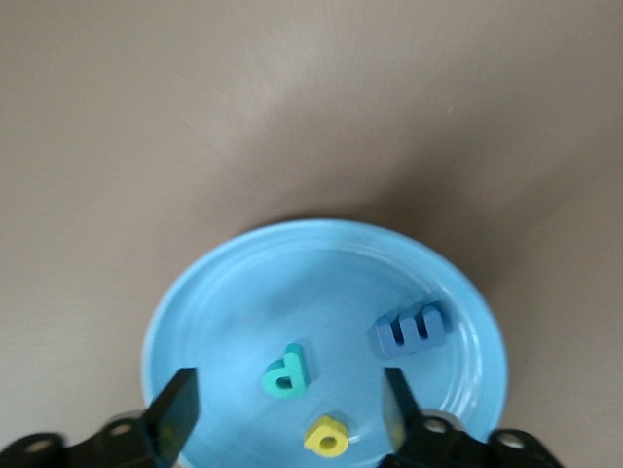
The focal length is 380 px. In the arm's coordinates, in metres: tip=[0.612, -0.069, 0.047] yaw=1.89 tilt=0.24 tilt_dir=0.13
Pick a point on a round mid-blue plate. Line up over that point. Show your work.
Round mid-blue plate: at (312, 283)
Going straight down, the gripper lands at: (300, 319)
Offset right in the picture ~ 0.008 m
Offset up in the picture ~ 0.023 m
Picture right, in the arm's axes = (cos(yaw), sin(yaw)) = (cos(1.89), sin(1.89)) = (-0.314, 0.949)
Picture up, in the arm's axes = (-sin(yaw), cos(yaw)) = (-0.949, -0.314)
Move = offset right * picture right + offset up * picture up = 0.008 * (-0.314, 0.949) + 0.023 * (-0.949, -0.314) = (-0.024, 0.000) m
New position = tip + move = (0.612, -0.069) + (-0.024, 0.000) = (0.588, -0.069) m
Distance to move = sqrt((-0.024)**2 + 0.000**2) = 0.024 m
Lined up before moving (within 0.02 m)? 0.024 >= 0.02, so no
